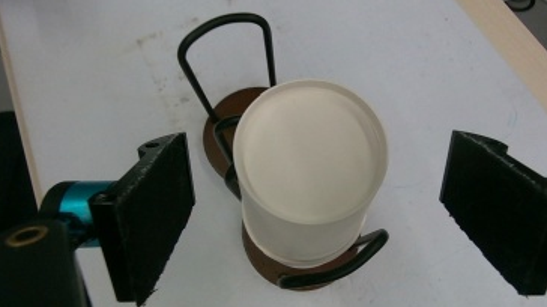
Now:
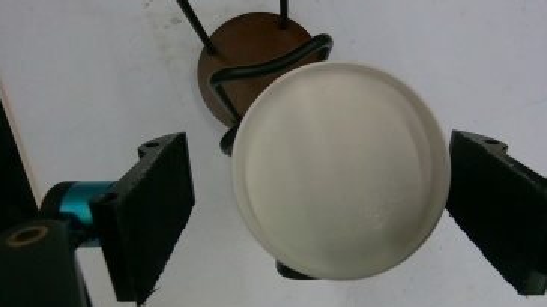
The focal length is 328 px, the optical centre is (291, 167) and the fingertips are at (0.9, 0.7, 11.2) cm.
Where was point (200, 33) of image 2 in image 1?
[205, 103]
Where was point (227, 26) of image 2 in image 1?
[227, 100]
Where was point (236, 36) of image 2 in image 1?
[234, 107]
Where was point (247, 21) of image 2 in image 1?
[243, 95]
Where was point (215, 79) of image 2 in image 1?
[218, 127]
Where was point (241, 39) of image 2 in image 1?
[237, 109]
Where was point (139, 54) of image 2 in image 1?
[152, 128]
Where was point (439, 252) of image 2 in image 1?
[438, 284]
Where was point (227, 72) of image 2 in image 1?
[227, 121]
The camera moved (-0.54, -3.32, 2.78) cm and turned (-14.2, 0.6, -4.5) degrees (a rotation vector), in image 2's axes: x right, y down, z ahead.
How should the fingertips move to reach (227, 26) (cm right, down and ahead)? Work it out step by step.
Same point in image 1: (227, 100)
Lens distortion: small
Corrected for the turn = (227, 100) rotated by (14.2, -0.6, 4.5) degrees = (227, 3)
Shift in y = 3 - 26 = -23 px
Pixels from centre = 3 - 167 = -164 px
Depth = (focal length × move down - pixels from centre × move ahead) / shift = (328 × (-3.32) - (-164) × 2.78) / (-23) = (-1088.96 - (-455.92)) / (-23) = -633.04 / (-23) = 27.5 cm
Right of the camera = (x - centre x) × depth / focal length = (227 - 291) × 27.5 / 328 = -5.4 cm
Down from the camera = (y - centre y) × depth / focal length = (26 - 167) × 27.5 / 328 = -11.8 cm
From the fingertips = (right, down, depth) - fingertips = (-5.4, -11.8, 27.5) - (0.9, 0.7, 11.2) = (-6.3, -12.5, 16.3) cm
Between the fingers? no
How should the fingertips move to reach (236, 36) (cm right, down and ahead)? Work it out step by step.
Same point in image 1: (234, 107)
Lens distortion: small
Corrected for the turn = (234, 107) rotated by (14.2, -0.6, 4.5) degrees = (234, 12)
Shift in y = 12 - 36 = -24 px
Pixels from centre = 12 - 167 = -155 px
Depth = (focal length × move down - pixels from centre × move ahead) / shift = (328 × (-3.32) - (-155) × 2.78) / (-24) = (-1088.96 - (-430.9)) / (-24) = -658.06 / (-24) = 27.4 cm
Right of the camera = (x - centre x) × depth / focal length = (236 - 291) × 27.4 / 328 = -4.6 cm
Down from the camera = (y - centre y) × depth / focal length = (36 - 167) × 27.4 / 328 = -10.9 cm
From the fingertips = (right, down, depth) - fingertips = (-4.6, -10.9, 27.4) - (0.9, 0.7, 11.2) = (-5.5, -11.6, 16.2) cm
Between the fingers? no
